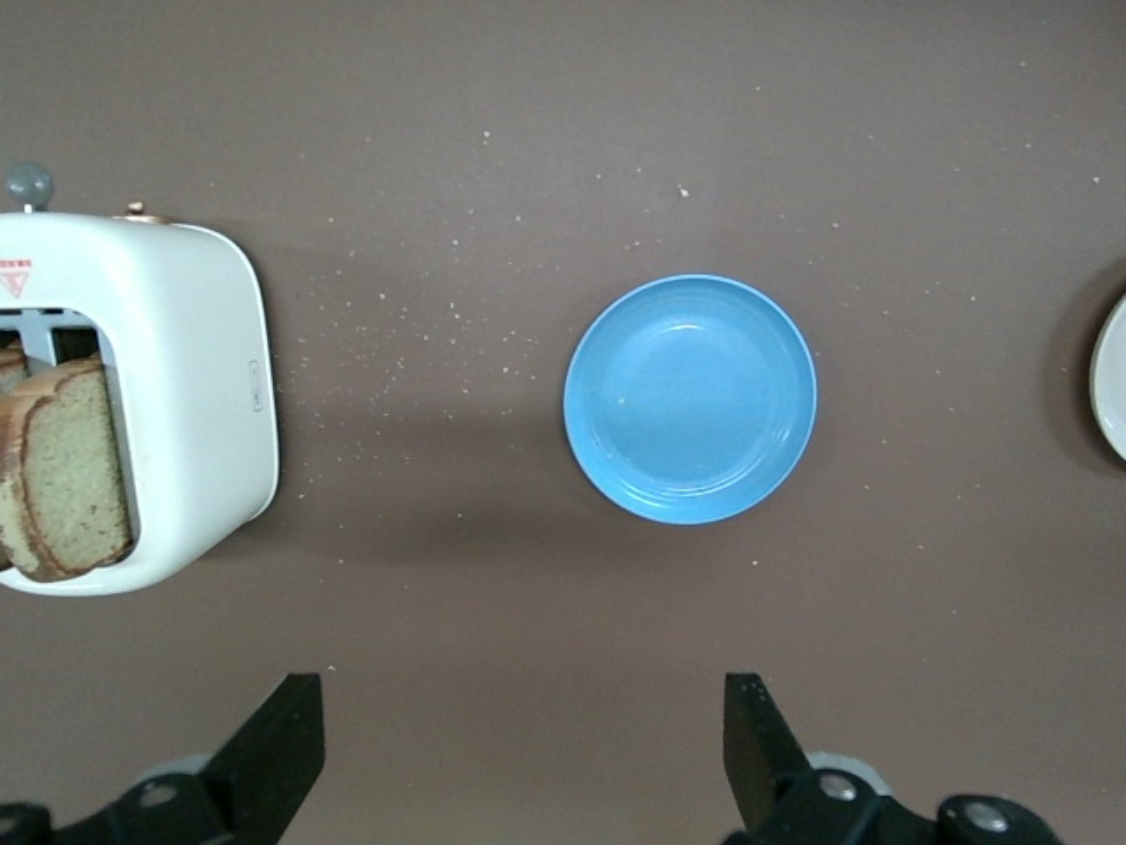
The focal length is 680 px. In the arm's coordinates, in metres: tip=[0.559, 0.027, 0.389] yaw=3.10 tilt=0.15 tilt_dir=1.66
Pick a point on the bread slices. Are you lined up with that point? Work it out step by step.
Bread slices: pixel (71, 484)
Going straight down, the gripper lands at: (546, 391)
Gap right in the image: about -0.248 m
Gap up in the image: about -0.007 m
Image right, in the arm's axes = (cos(yaw), sin(yaw)) = (cos(3.10), sin(3.10)) = (-0.999, 0.042)
Image up, in the arm's axes = (-sin(yaw), cos(yaw)) = (-0.042, -0.999)
Move = gap right * image right + gap up * image up = -0.248 * (-0.999, 0.042) + (-0.007) * (-0.042, -0.999) = (0.248, -0.003) m
Goal = tip + move = (0.559, 0.027) + (0.248, -0.003) = (0.807, 0.024) m
Length of the move = sqrt(0.248^2 + (-0.003)^2) = 0.248 m
Lined up (within 0.02 m)? 0.248 >= 0.02, so no
